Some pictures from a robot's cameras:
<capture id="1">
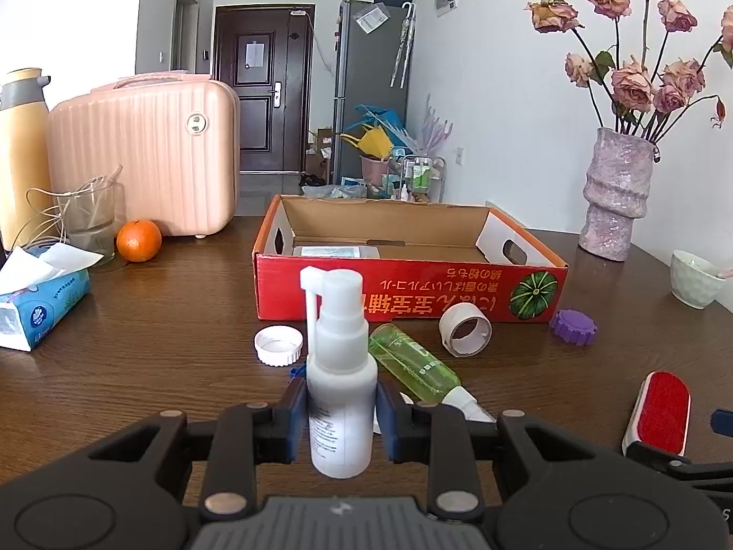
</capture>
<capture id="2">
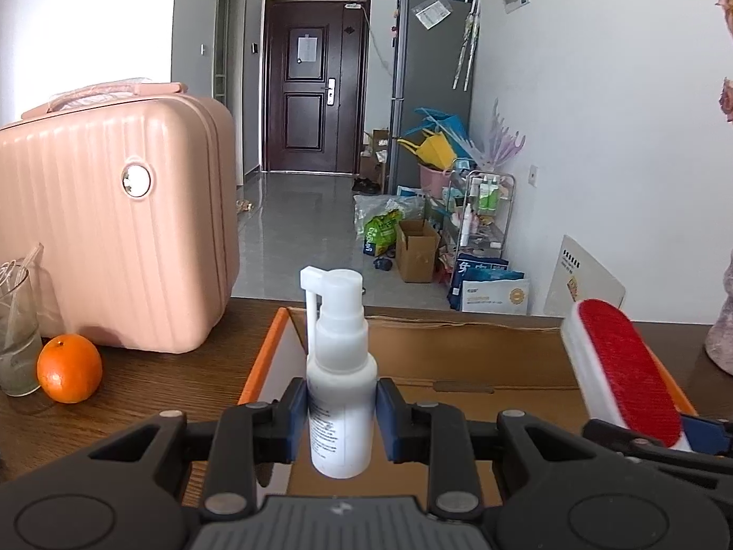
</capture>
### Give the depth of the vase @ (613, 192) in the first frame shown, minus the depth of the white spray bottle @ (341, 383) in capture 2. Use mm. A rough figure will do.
446 mm.

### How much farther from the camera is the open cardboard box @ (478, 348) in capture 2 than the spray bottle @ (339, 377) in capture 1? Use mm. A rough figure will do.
195 mm.

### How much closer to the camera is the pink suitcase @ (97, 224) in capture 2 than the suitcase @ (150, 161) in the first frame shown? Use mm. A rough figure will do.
215 mm.

